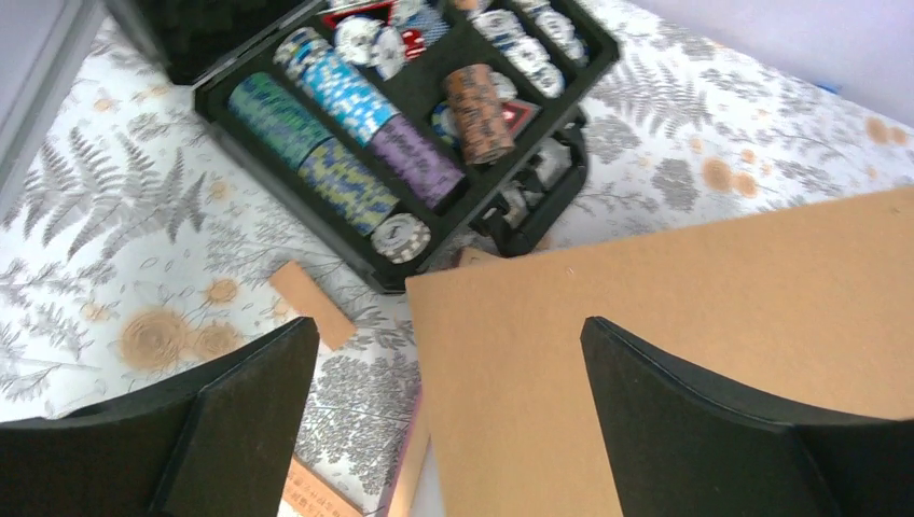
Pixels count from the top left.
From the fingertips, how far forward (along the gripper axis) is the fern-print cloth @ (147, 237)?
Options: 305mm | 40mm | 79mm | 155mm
155mm
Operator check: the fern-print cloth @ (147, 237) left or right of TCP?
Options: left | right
left
